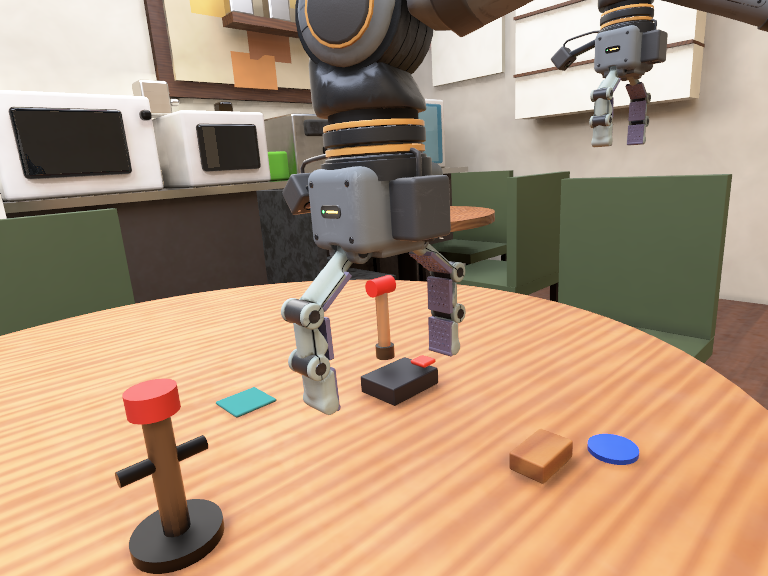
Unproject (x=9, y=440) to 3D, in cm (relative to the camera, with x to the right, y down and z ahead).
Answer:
(-42.2, 17.2, 54.9)

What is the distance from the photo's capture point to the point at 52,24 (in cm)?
281.5

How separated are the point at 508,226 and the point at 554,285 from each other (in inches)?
21.77

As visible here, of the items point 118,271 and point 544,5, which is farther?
point 544,5

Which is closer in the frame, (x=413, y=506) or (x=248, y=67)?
(x=413, y=506)

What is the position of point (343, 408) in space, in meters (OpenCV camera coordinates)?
(-0.048, 0.142, 0.573)

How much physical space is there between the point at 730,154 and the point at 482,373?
3336 millimetres

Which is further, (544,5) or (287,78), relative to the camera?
(287,78)

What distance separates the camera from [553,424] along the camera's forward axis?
51.0 centimetres

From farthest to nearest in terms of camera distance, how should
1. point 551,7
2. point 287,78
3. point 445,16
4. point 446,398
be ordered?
point 287,78, point 551,7, point 446,398, point 445,16

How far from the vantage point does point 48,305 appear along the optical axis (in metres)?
1.516

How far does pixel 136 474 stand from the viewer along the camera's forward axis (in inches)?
13.67

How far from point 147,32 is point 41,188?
5.136 ft

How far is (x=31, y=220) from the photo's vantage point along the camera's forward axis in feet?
4.783

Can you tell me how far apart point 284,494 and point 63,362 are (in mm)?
557

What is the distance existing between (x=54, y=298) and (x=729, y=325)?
10.754ft

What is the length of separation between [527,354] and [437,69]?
434.5 cm

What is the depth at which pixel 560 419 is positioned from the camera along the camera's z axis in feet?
1.702

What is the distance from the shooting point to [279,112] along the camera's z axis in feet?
12.763

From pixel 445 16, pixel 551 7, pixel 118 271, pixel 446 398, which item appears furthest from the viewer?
pixel 551 7

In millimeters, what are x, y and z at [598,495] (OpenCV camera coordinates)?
(176, 171, 401)

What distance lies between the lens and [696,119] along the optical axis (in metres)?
3.173

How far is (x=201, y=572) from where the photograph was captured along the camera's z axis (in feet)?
1.143
